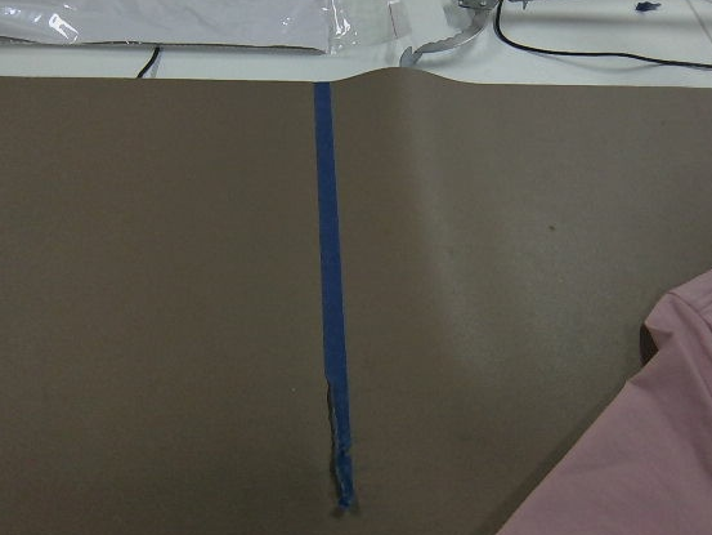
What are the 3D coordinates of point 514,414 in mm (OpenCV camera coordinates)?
(70, 65, 263)

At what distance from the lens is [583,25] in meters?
0.61

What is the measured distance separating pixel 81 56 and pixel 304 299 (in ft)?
1.23

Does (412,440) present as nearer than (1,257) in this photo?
Yes

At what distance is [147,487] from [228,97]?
22.7 cm

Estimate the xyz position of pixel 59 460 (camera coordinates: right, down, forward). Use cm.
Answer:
(-11.8, 7.7, 24.1)

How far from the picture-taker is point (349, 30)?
0.57 metres

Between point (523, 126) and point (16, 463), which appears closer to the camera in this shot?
point (16, 463)

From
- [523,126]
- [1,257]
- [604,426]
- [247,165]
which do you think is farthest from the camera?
[523,126]

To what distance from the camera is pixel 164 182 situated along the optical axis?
323mm

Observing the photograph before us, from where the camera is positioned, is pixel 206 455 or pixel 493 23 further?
pixel 493 23

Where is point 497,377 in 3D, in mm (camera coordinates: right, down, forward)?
(65, 50, 273)

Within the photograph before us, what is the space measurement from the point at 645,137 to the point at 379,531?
0.935ft

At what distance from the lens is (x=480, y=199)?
1.087 ft

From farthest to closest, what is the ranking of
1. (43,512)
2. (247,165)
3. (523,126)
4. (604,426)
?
(523,126) → (247,165) → (604,426) → (43,512)

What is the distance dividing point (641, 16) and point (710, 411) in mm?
504

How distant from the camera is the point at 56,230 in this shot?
0.30m

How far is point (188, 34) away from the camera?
1.799 feet

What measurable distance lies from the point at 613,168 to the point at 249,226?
0.704ft

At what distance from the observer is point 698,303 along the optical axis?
0.980 ft

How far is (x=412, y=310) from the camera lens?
0.29 m

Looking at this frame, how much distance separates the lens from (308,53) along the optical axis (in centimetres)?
55.0

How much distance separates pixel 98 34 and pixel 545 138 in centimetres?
40.6
